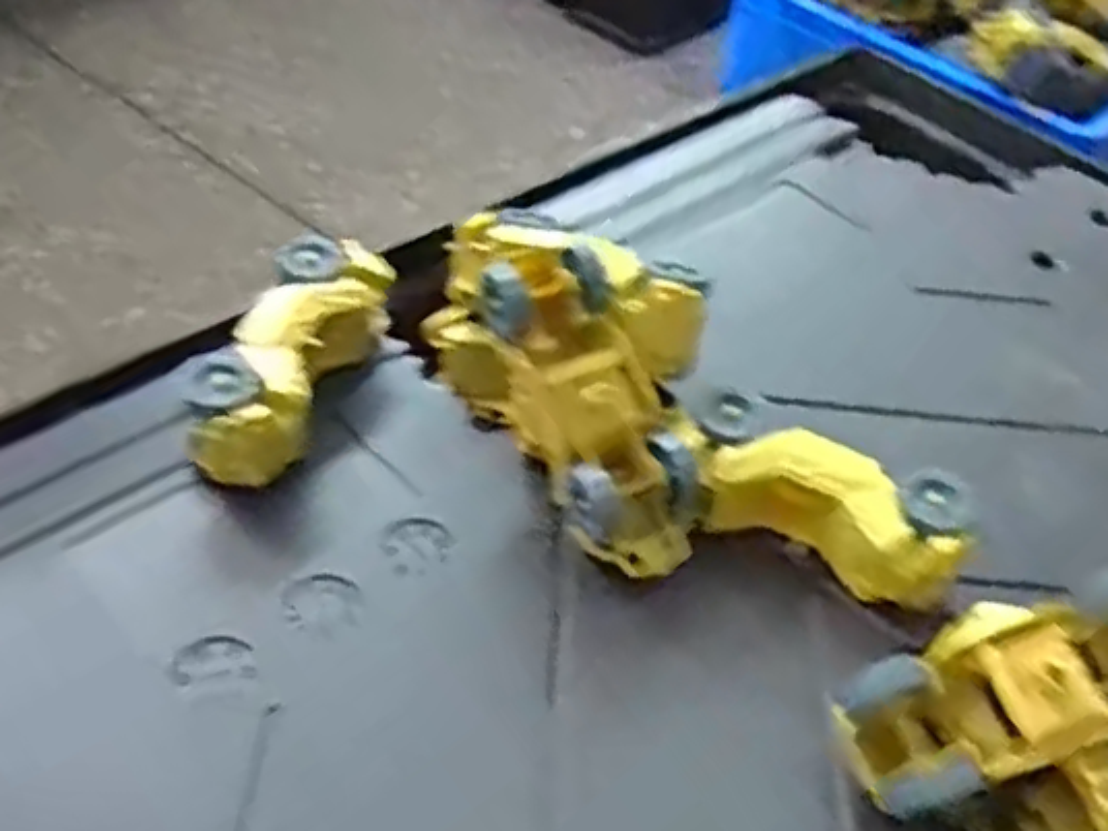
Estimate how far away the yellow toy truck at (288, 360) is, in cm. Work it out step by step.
Edges: (361, 244), (201, 474)
True size ≈ 16.0 cm
Size in pixels = √((361 − 201)² + (474 − 244)²) = 280 px
Focal length ≈ 1150 px
Distance from the camera = focal length × true size / size in pixels = 1150 × 16.0 / 280 = 65.7 cm
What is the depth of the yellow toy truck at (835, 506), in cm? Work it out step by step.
Edges: (697, 454), (959, 570)
True size ≈ 15.0 cm
Size in pixels = √((959 − 697)² + (570 − 454)²) = 287 px
Distance from the camera = focal length × true size / size in pixels = 1150 × 15.0 / 287 = 60.1 cm
